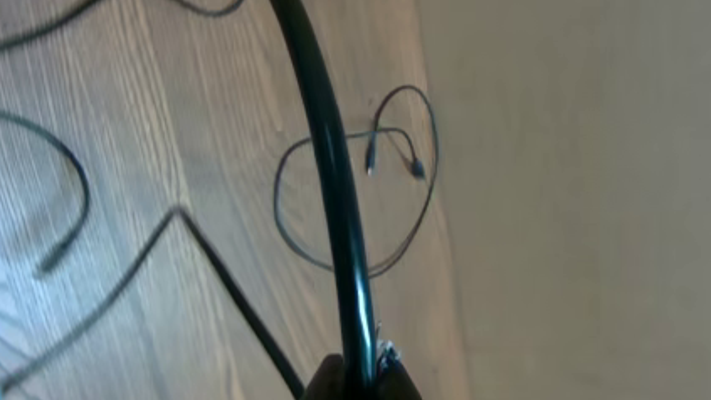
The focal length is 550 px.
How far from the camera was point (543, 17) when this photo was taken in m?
0.623

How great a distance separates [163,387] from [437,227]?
426 mm

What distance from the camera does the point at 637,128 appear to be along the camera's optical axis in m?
0.585

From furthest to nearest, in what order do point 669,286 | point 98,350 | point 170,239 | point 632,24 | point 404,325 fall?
point 404,325 > point 669,286 > point 632,24 > point 170,239 > point 98,350

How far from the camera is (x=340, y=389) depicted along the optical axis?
0.080 metres

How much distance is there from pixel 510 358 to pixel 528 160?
0.306m

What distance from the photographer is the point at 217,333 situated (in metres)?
0.550

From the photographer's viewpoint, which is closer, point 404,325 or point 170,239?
point 170,239

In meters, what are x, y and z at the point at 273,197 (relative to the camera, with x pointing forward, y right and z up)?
(0.588, -0.088, 0.003)

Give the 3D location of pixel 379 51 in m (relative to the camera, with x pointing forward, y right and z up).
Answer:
(0.687, 0.030, 0.188)

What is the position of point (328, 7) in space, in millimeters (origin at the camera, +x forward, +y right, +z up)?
(626, -31, 222)

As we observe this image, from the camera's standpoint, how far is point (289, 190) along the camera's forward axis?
60.4cm

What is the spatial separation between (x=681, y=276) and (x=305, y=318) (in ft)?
1.396

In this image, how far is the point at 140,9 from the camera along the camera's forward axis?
48.0cm

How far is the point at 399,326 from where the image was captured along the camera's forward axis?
74.0cm

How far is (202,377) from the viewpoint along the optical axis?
1.775 ft

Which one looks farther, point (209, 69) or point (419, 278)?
point (419, 278)

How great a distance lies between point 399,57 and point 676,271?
418mm

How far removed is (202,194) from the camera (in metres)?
0.532

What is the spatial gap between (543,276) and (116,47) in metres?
0.570

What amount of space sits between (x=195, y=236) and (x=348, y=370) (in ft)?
1.524

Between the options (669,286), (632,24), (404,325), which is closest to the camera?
(632,24)

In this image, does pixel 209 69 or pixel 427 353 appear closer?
pixel 209 69
